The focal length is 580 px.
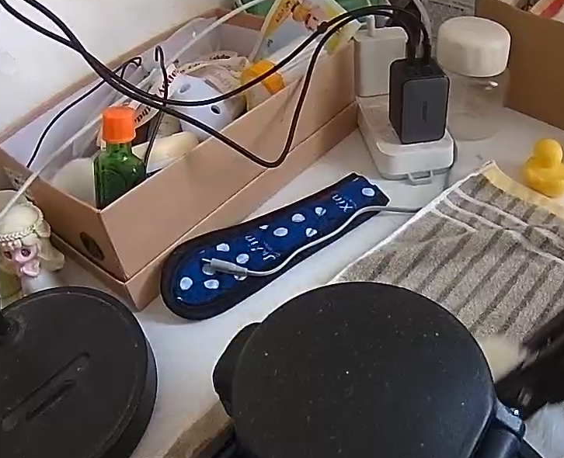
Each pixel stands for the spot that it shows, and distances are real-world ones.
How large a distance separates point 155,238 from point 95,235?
4.4cm

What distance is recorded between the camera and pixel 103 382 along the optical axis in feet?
1.13

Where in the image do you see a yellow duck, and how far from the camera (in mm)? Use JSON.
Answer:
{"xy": [547, 171], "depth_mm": 454}

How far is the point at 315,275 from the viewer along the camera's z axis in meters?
0.42

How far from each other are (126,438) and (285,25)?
0.39 metres

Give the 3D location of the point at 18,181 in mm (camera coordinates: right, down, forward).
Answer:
(-211, -42, 430)

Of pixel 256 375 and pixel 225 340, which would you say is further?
pixel 225 340

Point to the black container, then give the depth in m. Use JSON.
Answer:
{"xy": [363, 400], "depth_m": 0.110}

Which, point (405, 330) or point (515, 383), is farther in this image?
point (515, 383)

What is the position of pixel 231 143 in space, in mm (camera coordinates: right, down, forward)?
(-34, -55, 377)

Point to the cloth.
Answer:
[503,357]

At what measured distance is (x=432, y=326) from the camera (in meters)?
0.12

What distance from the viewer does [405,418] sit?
107 millimetres

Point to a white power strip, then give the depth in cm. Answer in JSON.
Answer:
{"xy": [409, 151], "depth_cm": 47.8}

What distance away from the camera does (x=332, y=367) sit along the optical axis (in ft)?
0.38

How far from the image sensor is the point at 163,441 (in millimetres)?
338

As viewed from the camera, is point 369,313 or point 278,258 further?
point 278,258

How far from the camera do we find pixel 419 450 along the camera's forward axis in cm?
10.2

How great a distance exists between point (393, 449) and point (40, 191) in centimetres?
36.8

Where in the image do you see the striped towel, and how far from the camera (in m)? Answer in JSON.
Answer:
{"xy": [530, 260], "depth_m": 0.406}

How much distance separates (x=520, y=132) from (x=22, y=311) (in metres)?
0.47

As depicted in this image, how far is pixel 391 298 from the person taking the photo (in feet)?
0.41
